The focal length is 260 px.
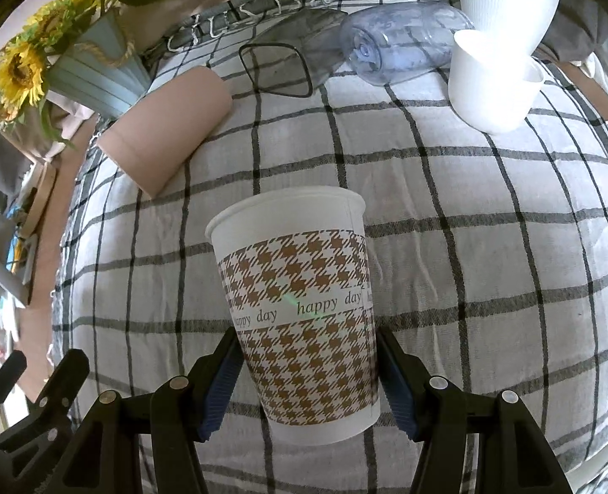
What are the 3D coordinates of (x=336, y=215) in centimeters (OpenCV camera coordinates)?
(1.1, -1.1, 8.7)

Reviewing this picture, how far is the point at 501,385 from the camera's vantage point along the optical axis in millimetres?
96

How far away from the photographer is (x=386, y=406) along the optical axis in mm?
111

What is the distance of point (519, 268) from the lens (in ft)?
0.371

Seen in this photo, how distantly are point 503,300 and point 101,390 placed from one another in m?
0.316

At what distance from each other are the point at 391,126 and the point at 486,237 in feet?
0.322

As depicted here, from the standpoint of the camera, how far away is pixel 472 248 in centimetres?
12.5

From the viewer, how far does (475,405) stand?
0.190 ft

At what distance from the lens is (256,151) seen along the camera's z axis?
0.182 meters

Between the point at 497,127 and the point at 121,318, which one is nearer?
the point at 497,127

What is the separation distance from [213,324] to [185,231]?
72mm

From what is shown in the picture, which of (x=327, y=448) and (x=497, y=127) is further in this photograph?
(x=497, y=127)

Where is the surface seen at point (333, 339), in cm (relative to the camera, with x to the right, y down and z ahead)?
(0.9, 3.0, 8.0)

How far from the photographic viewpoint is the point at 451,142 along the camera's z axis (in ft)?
0.487

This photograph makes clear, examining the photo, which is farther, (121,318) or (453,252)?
(121,318)

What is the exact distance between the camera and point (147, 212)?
0.635 feet

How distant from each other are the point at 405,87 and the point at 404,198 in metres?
0.110
